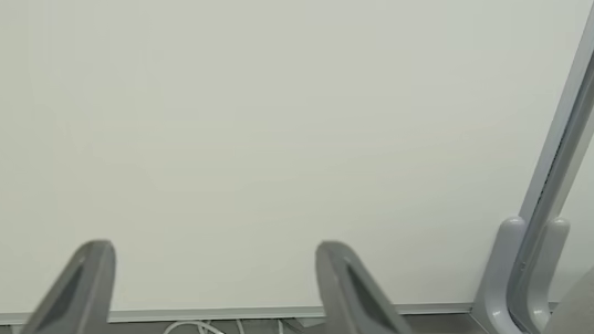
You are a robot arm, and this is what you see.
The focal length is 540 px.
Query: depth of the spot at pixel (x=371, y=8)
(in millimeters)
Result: Approximately 694 millimeters.
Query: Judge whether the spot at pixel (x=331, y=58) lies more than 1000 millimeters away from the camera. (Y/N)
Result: N
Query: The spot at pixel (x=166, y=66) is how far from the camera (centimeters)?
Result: Depth: 65.6 centimeters.
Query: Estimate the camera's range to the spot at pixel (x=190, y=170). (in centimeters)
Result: Looks like 71.5 centimeters.
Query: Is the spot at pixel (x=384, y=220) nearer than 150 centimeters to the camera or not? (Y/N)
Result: Y
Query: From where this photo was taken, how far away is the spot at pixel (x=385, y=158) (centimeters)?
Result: The camera is 78.2 centimeters from the spot at pixel (x=385, y=158).
